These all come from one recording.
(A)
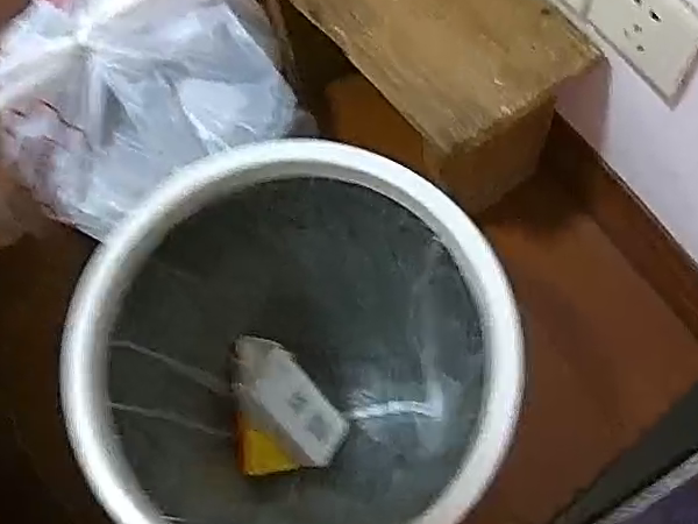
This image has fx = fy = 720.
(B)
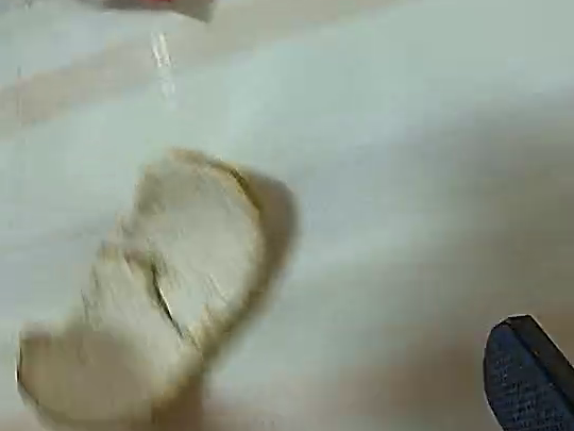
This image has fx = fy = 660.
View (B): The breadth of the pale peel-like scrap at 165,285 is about 3.5 centimetres.
